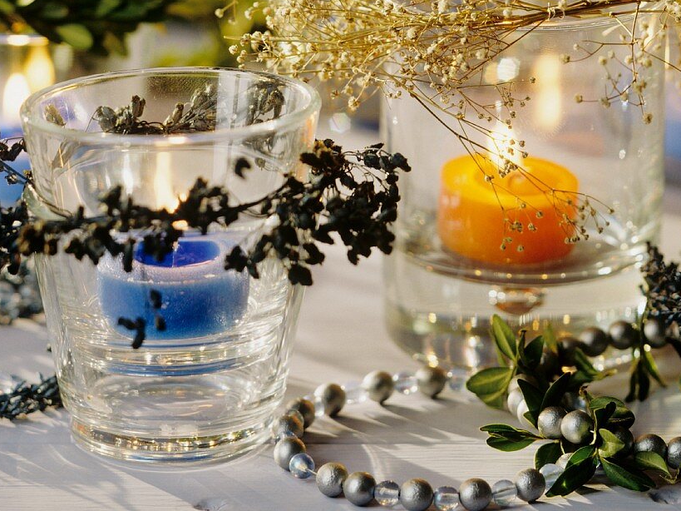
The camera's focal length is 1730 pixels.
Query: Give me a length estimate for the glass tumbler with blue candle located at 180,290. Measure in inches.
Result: 4.0 inches.
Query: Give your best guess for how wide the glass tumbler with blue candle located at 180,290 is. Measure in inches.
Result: 2.6 inches.
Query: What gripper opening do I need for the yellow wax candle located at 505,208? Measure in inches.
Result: 1.5 inches.
